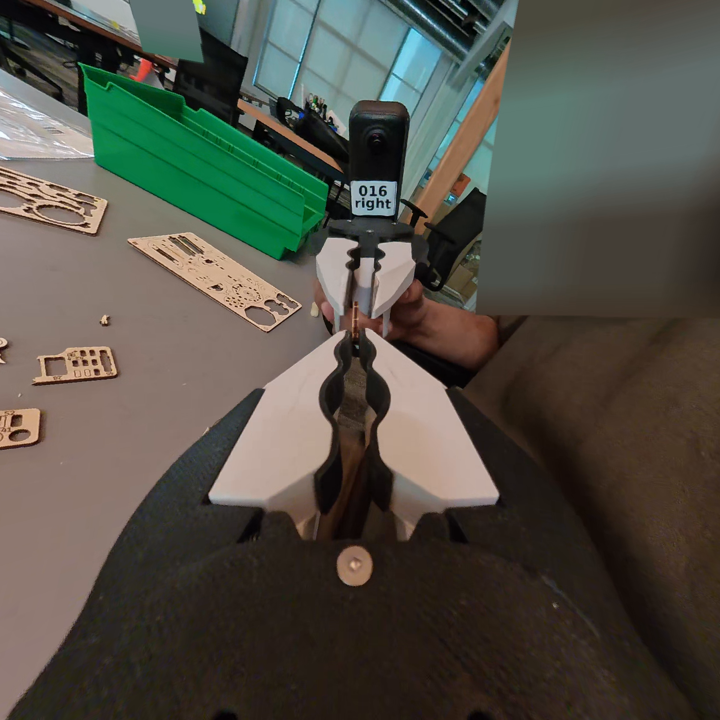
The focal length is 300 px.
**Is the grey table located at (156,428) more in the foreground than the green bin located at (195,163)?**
Yes

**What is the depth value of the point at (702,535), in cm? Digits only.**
12.1

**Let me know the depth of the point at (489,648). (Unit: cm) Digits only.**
4.2

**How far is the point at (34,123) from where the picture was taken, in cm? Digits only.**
40.1

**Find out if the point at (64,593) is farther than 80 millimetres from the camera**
Yes

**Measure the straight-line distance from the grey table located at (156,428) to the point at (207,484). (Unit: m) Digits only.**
0.153

